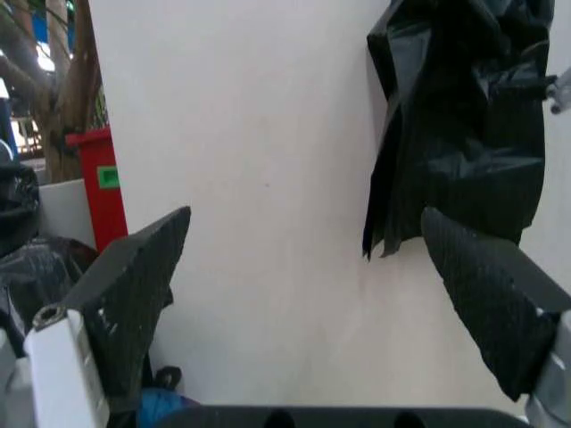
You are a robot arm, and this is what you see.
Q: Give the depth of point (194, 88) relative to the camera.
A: About 0.478m.
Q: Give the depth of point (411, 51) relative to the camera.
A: About 0.390m.
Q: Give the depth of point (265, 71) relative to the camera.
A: About 0.475m.
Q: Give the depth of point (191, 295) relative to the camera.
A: About 0.561m.
